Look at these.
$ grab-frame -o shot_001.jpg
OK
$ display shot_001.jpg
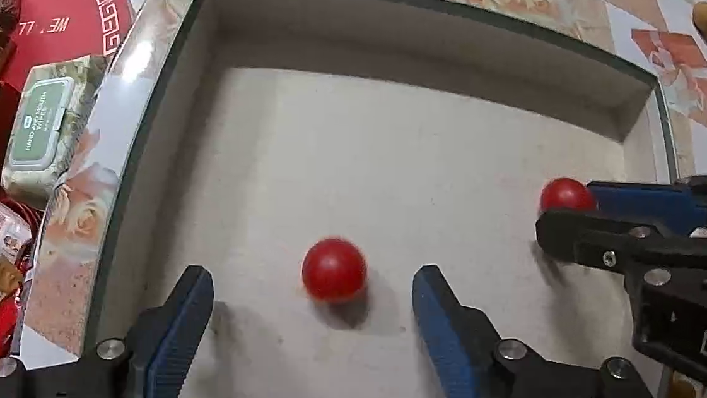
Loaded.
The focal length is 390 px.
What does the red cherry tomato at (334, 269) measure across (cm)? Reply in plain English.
For the red cherry tomato at (334, 269), the width is 2.1 cm.
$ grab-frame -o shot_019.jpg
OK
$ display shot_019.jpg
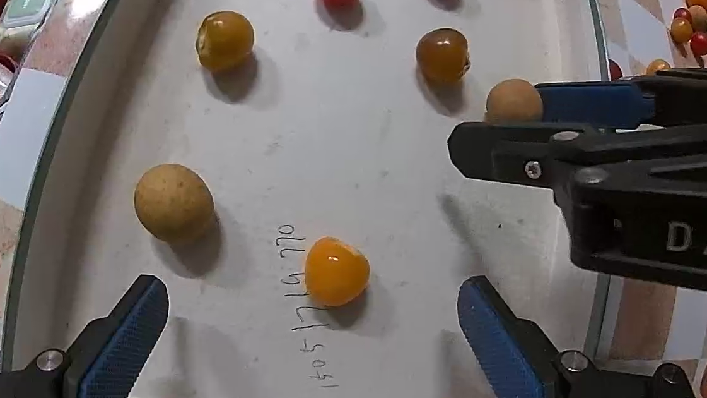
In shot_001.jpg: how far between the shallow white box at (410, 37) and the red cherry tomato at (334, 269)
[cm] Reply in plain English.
Going straight from the shallow white box at (410, 37) to the red cherry tomato at (334, 269) covers 10.0 cm.
